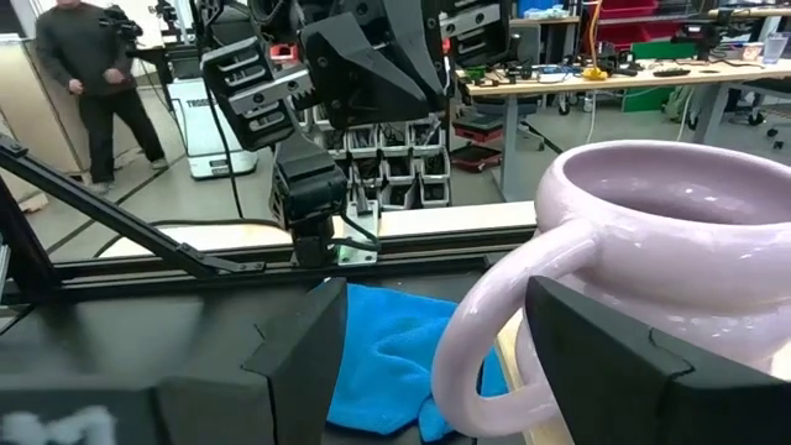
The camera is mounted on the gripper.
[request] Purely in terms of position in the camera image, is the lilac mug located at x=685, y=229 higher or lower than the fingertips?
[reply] higher
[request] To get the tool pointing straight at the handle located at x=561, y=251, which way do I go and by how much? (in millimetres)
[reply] right by 35 millimeters; up by 10 millimeters
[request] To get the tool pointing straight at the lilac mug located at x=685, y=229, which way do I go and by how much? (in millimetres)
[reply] right by 66 millimeters; up by 17 millimeters
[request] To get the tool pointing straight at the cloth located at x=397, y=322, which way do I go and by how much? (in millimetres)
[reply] left by 11 millimeters; down by 185 millimeters
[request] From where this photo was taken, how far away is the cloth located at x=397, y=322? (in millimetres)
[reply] 411 millimeters
